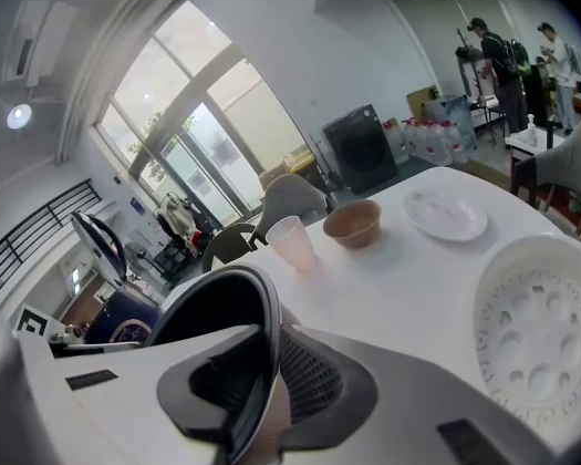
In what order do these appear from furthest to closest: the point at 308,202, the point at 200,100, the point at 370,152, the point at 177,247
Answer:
the point at 177,247 → the point at 200,100 → the point at 370,152 → the point at 308,202

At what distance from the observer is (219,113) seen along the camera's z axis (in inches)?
104.69

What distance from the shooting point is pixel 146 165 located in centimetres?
317.9

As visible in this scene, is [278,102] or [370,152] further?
[278,102]

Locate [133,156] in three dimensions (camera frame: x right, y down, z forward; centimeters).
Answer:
(-388.9, -202.6, 302.8)

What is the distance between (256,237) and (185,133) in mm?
3363

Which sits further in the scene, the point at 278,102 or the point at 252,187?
the point at 252,187

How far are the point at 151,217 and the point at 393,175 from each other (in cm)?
530.9

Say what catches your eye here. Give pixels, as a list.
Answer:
- small white plate (446, 215)
- white perforated steamer tray (549, 334)

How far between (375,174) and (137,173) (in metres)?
5.188

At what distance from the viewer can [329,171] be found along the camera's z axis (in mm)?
2647

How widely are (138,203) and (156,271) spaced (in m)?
2.120

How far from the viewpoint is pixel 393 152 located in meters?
2.068

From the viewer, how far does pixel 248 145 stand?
3022 mm

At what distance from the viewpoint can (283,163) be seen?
273.4 centimetres

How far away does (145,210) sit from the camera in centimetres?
352.9

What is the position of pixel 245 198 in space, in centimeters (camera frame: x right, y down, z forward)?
(-100.6, -76.8, 366.1)

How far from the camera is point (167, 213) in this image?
323.3 centimetres
